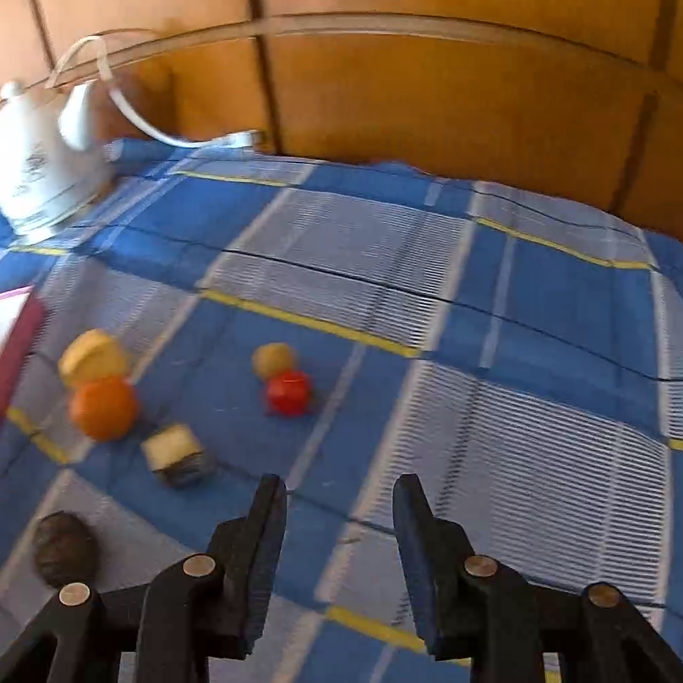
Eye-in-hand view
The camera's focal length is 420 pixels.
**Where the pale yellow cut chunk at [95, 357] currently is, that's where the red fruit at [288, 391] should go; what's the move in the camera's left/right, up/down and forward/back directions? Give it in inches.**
5 inches to the left, 1 inch up, 1 inch forward.

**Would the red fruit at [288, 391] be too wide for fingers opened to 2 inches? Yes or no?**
No.

